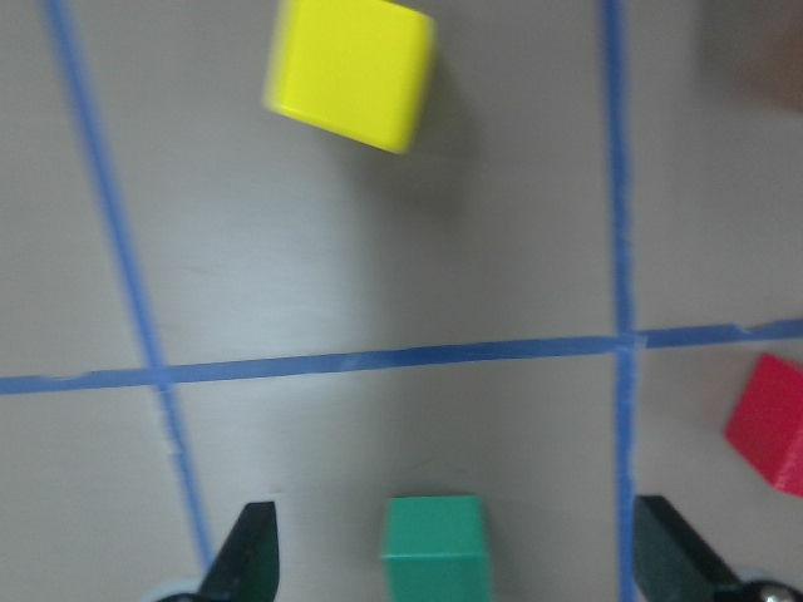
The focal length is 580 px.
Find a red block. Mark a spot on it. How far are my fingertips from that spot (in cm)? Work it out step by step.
Where the fingertips would meet: at (450, 511), depth ≈ 16.0 cm
Red block: at (765, 427), depth ≈ 27.3 cm
Forward = object depth - fingertip depth = 27.3 - 16.0 = 11.3 cm
Right of the fingertips ≈ 15.7 cm
Down from the fingertips ≈ 0.1 cm
Total distance = sqrt(forward^2 + right^2 + down^2) = sqrt(11.3^2 + 15.7^2 + 0.1^2) = 19.3 cm
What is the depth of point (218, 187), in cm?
28.2
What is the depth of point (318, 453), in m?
0.319
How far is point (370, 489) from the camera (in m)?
0.323
